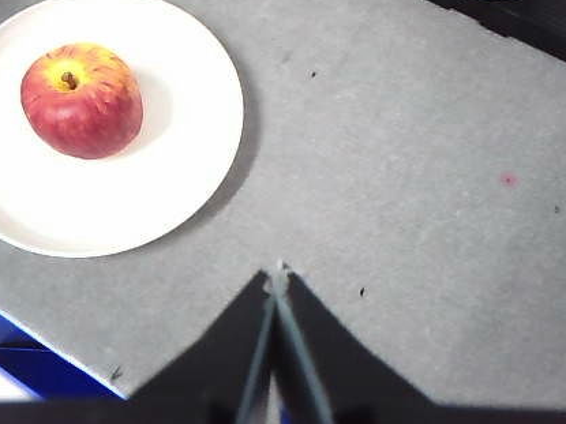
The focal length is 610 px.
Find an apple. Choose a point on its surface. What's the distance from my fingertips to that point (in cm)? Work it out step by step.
Where the fingertips would meet: pixel (281, 284), depth ≈ 13.4 cm
Apple: pixel (78, 92), depth ≈ 36.6 cm
Forward = object depth − fingertip depth = 36.6 − 13.4 = 23.2 cm
Right of the fingertips ≈ -12.1 cm
Down from the fingertips ≈ -7.0 cm
Straight-line distance = √(forward² + right² + down²) = √(23.2² + (-12.1)² + (-7.0)²) = 27.1 cm
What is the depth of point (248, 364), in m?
0.09
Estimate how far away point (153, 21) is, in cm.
46.6
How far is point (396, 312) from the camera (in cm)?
39.8
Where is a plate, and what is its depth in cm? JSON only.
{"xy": [51, 202], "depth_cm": 41.7}
